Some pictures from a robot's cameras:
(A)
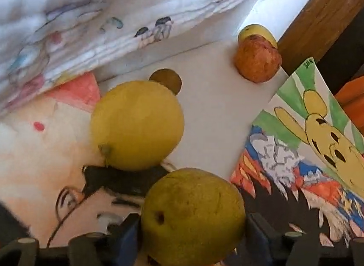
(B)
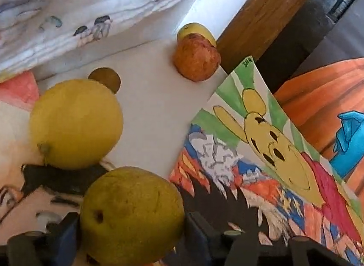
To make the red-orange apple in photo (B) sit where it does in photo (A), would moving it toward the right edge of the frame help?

yes

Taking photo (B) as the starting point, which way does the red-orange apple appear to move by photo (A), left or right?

right

